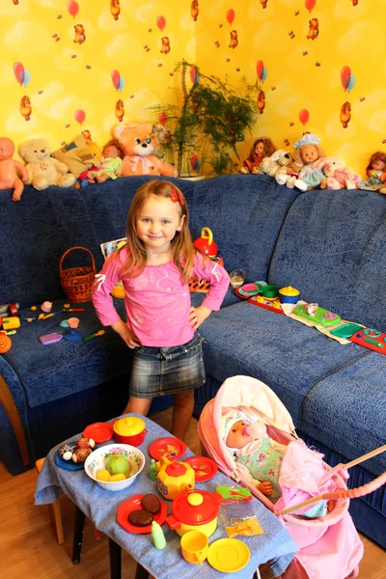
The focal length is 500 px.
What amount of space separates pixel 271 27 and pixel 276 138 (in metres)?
0.57

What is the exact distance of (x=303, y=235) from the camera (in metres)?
2.37

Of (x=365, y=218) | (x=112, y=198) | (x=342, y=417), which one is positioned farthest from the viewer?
(x=112, y=198)

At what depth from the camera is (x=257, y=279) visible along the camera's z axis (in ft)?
8.41

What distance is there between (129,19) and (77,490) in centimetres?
260

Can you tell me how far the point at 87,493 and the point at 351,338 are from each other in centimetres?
119

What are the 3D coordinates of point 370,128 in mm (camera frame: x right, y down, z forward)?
(841, -763, 2371)

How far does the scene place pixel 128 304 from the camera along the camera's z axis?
1.75 metres

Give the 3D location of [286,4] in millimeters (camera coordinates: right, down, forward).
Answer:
(480, -1470, 2574)

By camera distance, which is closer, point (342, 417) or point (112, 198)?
point (342, 417)

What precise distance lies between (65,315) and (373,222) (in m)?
1.42

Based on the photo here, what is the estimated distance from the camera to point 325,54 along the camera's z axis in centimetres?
247

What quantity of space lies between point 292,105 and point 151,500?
222cm

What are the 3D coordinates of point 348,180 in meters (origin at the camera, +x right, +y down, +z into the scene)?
(0.73, -0.51, 2.35)

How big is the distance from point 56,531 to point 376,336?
52.5 inches

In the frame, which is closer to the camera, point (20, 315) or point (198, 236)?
point (20, 315)

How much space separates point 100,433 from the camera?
1.43 m

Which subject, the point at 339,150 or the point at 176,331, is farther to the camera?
the point at 339,150

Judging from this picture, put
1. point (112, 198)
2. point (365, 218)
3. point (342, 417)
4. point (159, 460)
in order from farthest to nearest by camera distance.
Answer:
point (112, 198), point (365, 218), point (342, 417), point (159, 460)

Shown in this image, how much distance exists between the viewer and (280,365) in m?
1.81

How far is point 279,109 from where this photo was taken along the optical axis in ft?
9.11

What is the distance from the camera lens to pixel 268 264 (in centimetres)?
254

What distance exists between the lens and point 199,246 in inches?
98.5
